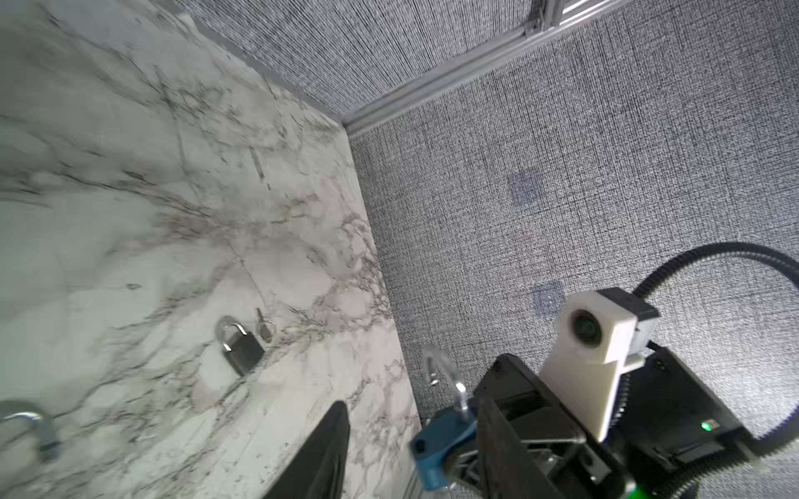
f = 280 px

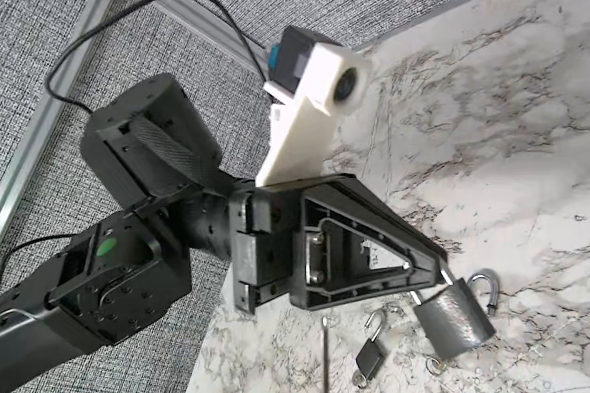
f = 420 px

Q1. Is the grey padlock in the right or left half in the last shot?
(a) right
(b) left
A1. (a) right

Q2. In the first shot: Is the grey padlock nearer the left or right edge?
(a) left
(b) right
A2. (a) left

